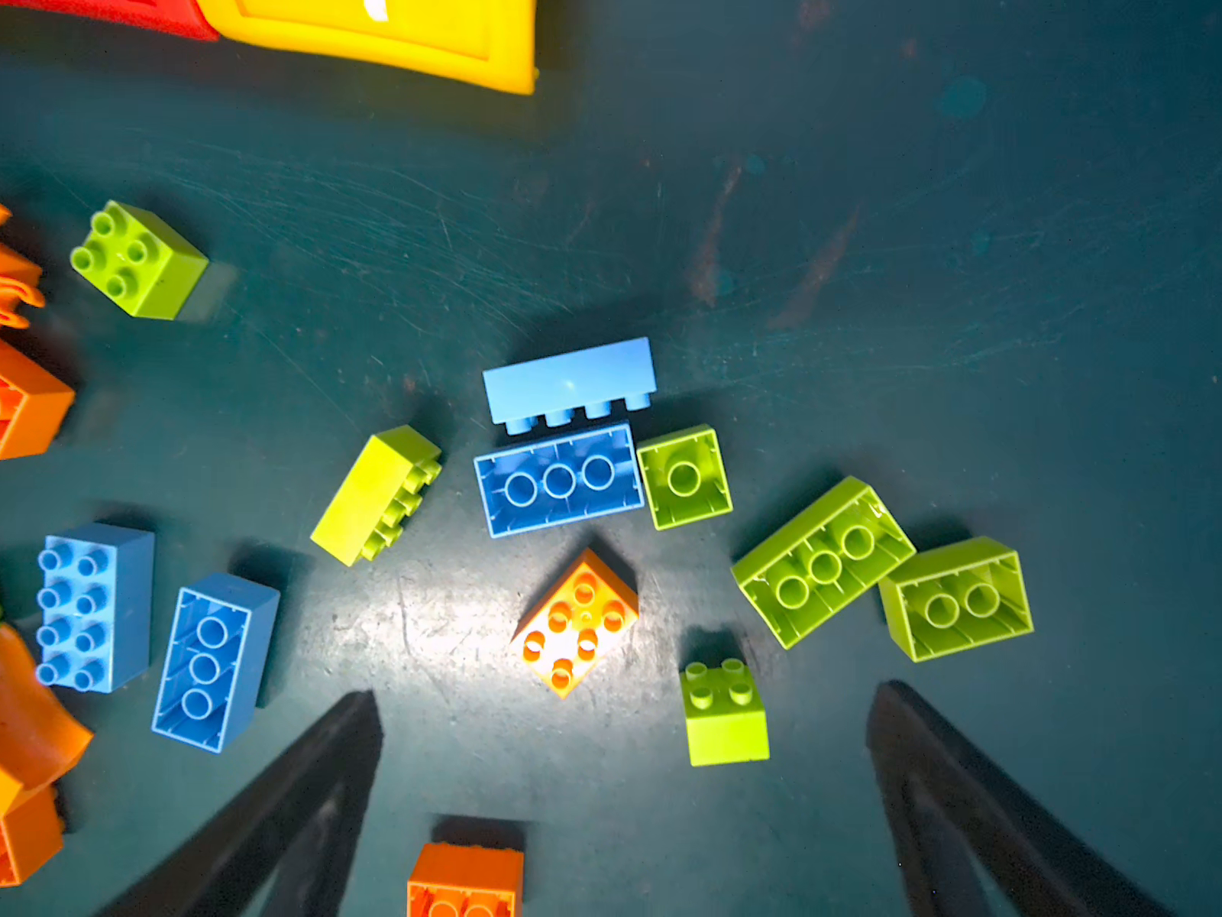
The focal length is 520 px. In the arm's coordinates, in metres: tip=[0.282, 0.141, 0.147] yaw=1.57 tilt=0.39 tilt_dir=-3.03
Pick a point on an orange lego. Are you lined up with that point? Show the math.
Orange lego: at (569, 632)
Going straight down, the gripper lands at: (613, 519)
Offset right in the picture: about -0.018 m
Offset up in the picture: about -0.040 m
Picture right, in the arm's axes = (cos(yaw), sin(yaw)) = (cos(1.57), sin(1.57)) = (0.001, 1.000)
Picture up, in the arm's axes = (-sin(yaw), cos(yaw)) = (-1.000, 0.001)
Move = offset right * picture right + offset up * picture up = -0.018 * (0.001, 1.000) + (-0.040) * (-1.000, 0.001) = (0.040, -0.018) m
Goal = tip + move = (0.282, 0.141) + (0.040, -0.018) = (0.322, 0.123) m
Distance to move = sqrt(0.040^2 + (-0.018)^2) = 0.044 m
Lined up (within 0.02 m)? 0.044 >= 0.02, so no
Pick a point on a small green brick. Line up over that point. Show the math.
Small green brick: at (137, 259)
Going straight down, the gripper lands at: (613, 519)
Offset right in the picture: about -0.190 m
Offset up in the picture: about 0.104 m
Picture right, in the arm's axes = (cos(yaw), sin(yaw)) = (cos(1.57), sin(1.57)) = (0.001, 1.000)
Picture up, in the arm's axes = (-sin(yaw), cos(yaw)) = (-1.000, 0.001)
Move = offset right * picture right + offset up * picture up = -0.190 * (0.001, 1.000) + 0.104 * (-1.000, 0.001) = (-0.104, -0.190) m
Goal = tip + move = (0.282, 0.141) + (-0.104, -0.190) = (0.178, -0.049) m
Distance to move = sqrt((-0.104)^2 + (-0.190)^2) = 0.217 m
Lined up already (within 0.02 m)? 0.217 >= 0.02, so no
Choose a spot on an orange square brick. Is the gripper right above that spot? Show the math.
Orange square brick: at (462, 880)
Going straight down, the gripper lands at: (613, 519)
Offset right in the picture: about -0.067 m
Offset up in the picture: about -0.147 m
Picture right, in the arm's axes = (cos(yaw), sin(yaw)) = (cos(1.57), sin(1.57)) = (0.001, 1.000)
Picture up, in the arm's axes = (-sin(yaw), cos(yaw)) = (-1.000, 0.001)
Move = offset right * picture right + offset up * picture up = -0.067 * (0.001, 1.000) + (-0.147) * (-1.000, 0.001) = (0.147, -0.067) m
Goal = tip + move = (0.282, 0.141) + (0.147, -0.067) = (0.429, 0.074) m
Distance to move = sqrt(0.147^2 + (-0.067)^2) = 0.162 m
Lined up (within 0.02 m)? 0.162 >= 0.02, so no
